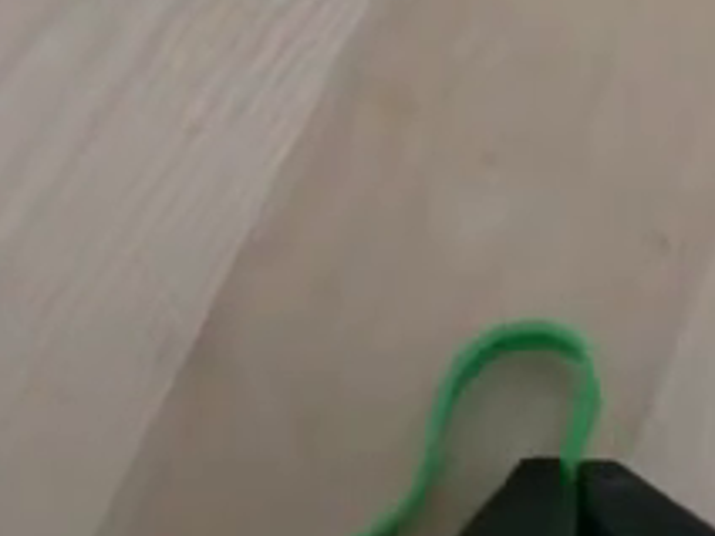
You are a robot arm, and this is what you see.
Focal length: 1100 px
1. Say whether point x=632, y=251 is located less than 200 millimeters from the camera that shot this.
Yes
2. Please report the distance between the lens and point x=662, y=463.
104 millimeters
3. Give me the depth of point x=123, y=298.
115 millimeters
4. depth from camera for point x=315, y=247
114 millimeters
